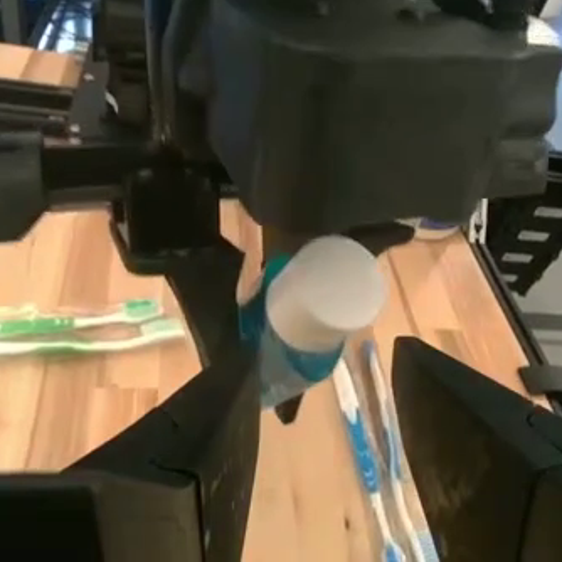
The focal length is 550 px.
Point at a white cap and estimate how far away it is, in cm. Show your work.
Location: (325, 293)
Edges: (282, 339), (369, 253)
Size in pixels = sqrt((369 - 282)^2 + (339 - 253)^2) = 122 px
True size ≈ 2.7 cm
Distance from the camera = focal length * true size / size in pixels = 550 * 2.7 / 122 = 12.2 cm
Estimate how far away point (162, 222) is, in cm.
13.8
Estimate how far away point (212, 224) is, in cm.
14.4
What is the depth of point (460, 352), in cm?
47.3
